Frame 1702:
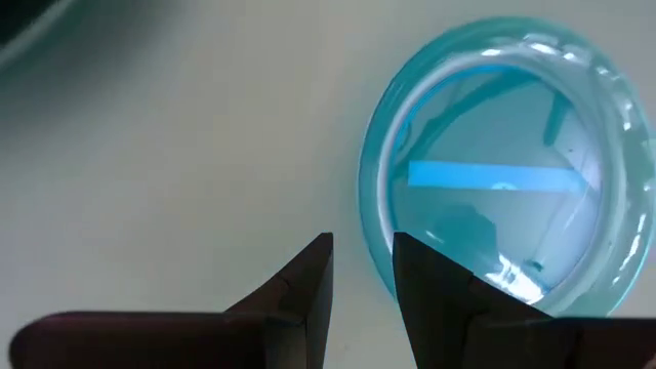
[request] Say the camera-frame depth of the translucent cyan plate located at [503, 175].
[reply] Approximately 16.3 cm.
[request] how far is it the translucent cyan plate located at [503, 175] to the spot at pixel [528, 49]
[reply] Approximately 6.2 cm.
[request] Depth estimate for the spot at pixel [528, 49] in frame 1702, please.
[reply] Approximately 15.8 cm.
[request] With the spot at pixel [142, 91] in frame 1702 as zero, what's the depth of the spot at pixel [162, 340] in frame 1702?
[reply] Approximately -9.9 cm.
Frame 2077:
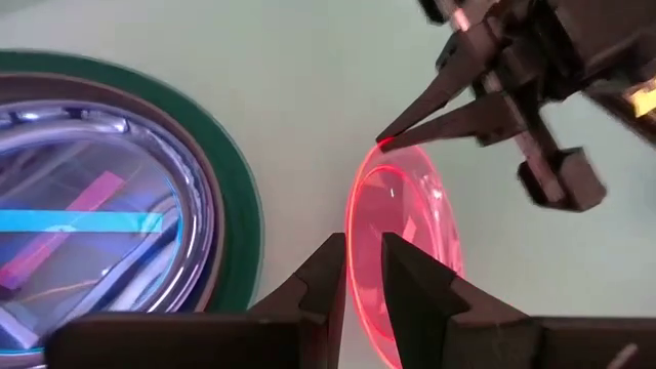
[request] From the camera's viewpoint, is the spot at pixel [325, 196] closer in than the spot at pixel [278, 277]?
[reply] No.
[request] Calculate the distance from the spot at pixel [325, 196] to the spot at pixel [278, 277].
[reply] Approximately 7.7 cm.
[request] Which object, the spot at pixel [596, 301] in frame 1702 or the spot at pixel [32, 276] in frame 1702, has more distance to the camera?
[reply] The spot at pixel [596, 301] in frame 1702.
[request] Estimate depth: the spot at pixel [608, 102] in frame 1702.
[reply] Approximately 16.8 cm.
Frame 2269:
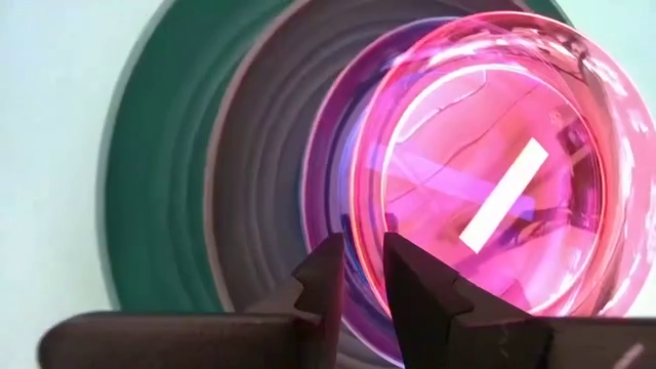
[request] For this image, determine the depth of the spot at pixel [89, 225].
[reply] Approximately 12.8 cm.
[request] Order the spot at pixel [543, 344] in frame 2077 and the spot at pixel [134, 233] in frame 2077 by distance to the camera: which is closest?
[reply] The spot at pixel [543, 344] in frame 2077.
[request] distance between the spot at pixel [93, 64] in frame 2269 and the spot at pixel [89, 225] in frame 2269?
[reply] Approximately 6.3 cm.
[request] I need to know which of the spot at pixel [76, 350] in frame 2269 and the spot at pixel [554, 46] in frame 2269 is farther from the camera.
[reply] The spot at pixel [554, 46] in frame 2269.
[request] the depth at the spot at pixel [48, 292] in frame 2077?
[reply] Approximately 17.0 cm.
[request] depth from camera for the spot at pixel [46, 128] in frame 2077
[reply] Approximately 19.4 cm.
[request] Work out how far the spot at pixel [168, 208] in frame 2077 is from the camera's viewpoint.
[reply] Approximately 20.3 cm.
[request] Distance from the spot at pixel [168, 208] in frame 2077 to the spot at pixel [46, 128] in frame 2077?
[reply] Approximately 8.4 cm.
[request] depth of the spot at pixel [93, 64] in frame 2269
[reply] Approximately 12.9 cm.
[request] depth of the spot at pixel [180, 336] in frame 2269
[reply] Approximately 3.5 cm.
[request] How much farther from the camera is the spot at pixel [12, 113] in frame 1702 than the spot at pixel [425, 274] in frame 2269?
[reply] 5.0 cm.
